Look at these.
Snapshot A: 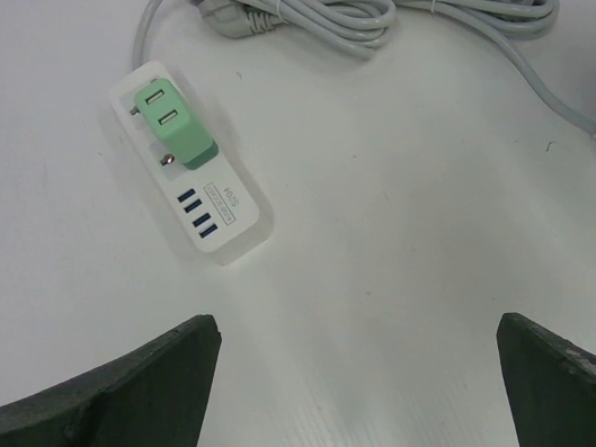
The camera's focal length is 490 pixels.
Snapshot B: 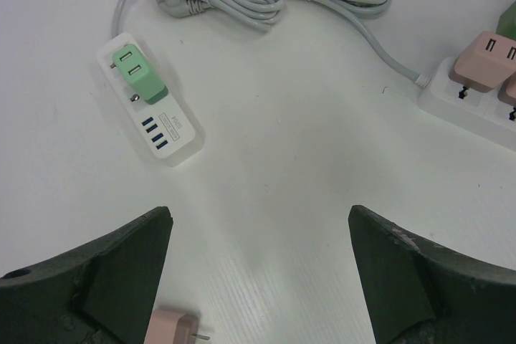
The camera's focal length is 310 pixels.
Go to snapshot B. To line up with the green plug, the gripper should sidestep left.
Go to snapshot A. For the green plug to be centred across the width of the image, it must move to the right.
